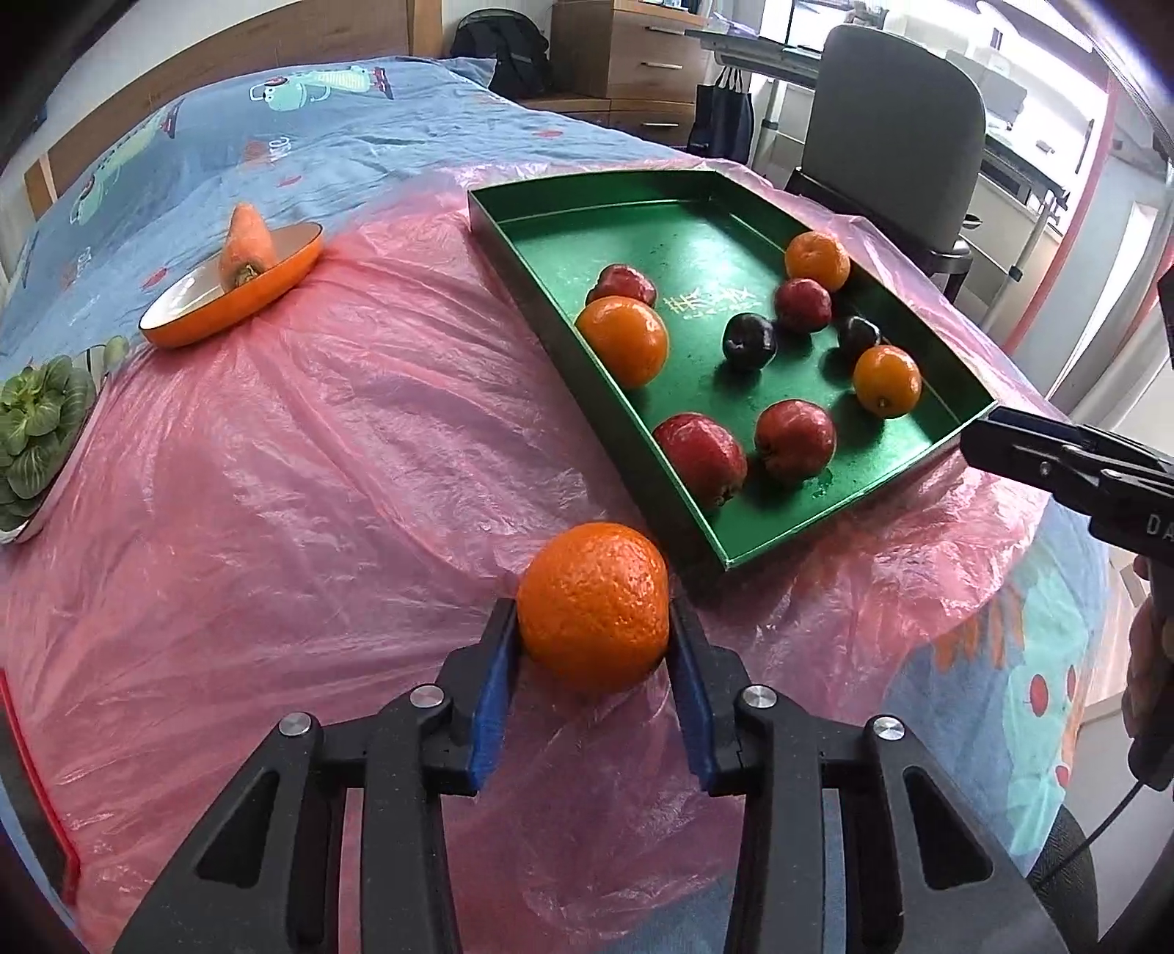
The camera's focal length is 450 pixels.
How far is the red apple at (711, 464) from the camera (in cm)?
15.6
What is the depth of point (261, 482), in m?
0.15
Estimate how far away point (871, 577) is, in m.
0.15
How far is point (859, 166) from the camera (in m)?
0.64
